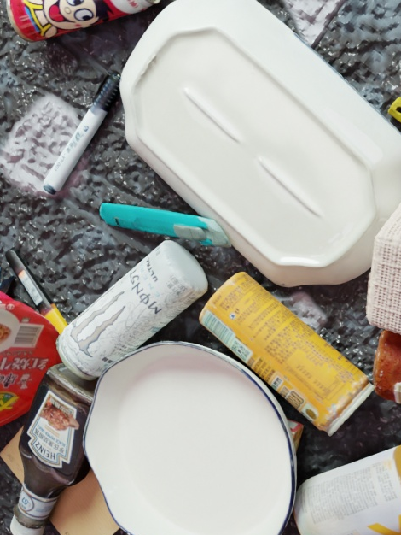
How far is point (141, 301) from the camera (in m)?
0.681
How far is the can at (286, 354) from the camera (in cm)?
64.8
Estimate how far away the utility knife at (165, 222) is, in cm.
68.9
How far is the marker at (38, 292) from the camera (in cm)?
79.2
